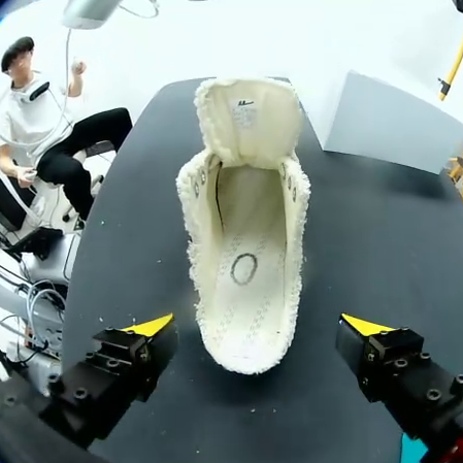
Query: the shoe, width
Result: That'd be about 0.074 meters.
